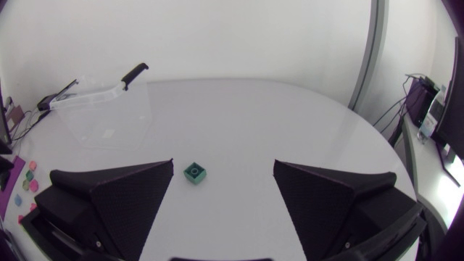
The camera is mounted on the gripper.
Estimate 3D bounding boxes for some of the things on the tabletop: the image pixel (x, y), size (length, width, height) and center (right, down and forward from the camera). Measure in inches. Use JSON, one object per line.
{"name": "green plastic cube", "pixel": [195, 173], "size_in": [1.4, 1.4, 0.9], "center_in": [-2.8, 3.4, 12.3]}

